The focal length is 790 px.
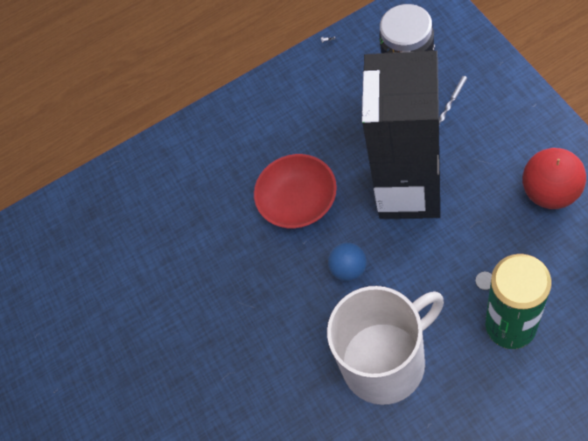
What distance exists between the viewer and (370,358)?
0.830m

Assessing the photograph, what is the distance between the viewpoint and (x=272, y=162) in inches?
36.82

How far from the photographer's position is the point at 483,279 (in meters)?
0.848

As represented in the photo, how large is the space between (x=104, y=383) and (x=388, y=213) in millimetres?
366

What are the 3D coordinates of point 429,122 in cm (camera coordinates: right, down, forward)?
(12.3, -9.0, 71.4)

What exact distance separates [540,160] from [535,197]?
0.131ft

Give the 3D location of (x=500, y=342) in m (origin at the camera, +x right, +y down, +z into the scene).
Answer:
(0.212, 0.125, 0.799)

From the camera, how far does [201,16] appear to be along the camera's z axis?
206.0 cm

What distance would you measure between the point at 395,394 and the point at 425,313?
0.105m

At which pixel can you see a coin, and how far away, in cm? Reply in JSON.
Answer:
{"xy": [484, 280], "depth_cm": 84.8}

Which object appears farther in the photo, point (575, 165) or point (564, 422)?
point (575, 165)

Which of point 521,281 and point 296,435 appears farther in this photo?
point 296,435

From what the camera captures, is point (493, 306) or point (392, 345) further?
point (392, 345)

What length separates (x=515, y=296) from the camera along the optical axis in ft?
2.292

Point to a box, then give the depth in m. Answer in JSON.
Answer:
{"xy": [402, 133], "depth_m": 0.734}

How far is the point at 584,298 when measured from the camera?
0.822m

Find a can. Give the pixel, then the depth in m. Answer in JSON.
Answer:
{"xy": [516, 300], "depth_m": 0.697}

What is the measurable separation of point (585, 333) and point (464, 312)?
0.126m

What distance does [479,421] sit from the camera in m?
0.787

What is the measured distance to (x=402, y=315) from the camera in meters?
0.790
